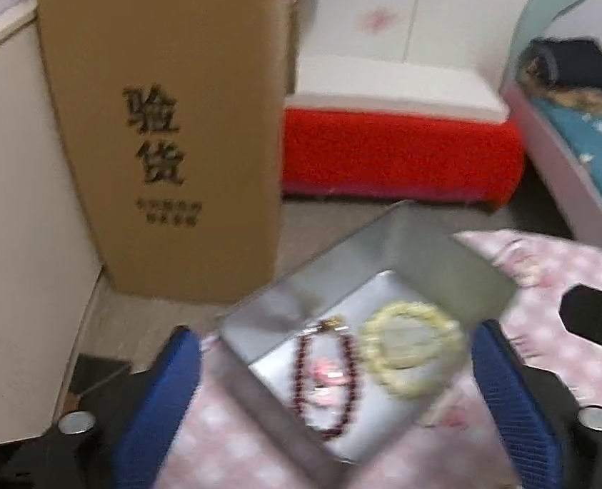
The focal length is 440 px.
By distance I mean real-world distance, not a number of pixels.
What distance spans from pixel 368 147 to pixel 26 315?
97.2 cm

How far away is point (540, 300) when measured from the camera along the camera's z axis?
29.8cm

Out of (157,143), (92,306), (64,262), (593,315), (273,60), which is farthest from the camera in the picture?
(92,306)

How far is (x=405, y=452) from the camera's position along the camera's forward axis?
0.223 meters

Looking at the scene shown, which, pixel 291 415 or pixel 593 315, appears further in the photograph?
pixel 291 415

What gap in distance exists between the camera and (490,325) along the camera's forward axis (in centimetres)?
10.5

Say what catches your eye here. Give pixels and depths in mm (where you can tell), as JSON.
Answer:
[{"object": "cardboard box", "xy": [168, 119], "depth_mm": 775}, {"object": "dark red bracelet", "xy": [327, 383]}, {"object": "tin", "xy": [283, 401]}, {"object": "pale green bracelet", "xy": [415, 340]}]

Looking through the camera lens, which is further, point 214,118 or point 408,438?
point 214,118

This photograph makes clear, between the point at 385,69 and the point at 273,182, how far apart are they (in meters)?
0.633

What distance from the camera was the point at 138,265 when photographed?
3.510 feet

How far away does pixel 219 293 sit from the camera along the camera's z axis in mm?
1131

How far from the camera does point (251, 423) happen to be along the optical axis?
0.234 metres

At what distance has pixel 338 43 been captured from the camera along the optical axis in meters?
1.356

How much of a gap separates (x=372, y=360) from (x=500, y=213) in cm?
134.9

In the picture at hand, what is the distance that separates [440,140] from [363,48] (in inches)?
17.35

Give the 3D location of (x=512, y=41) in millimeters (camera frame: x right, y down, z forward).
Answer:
(729, -704, 1292)

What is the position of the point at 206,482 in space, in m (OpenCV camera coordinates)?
(-0.052, 0.127, 0.207)

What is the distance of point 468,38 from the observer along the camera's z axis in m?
1.314
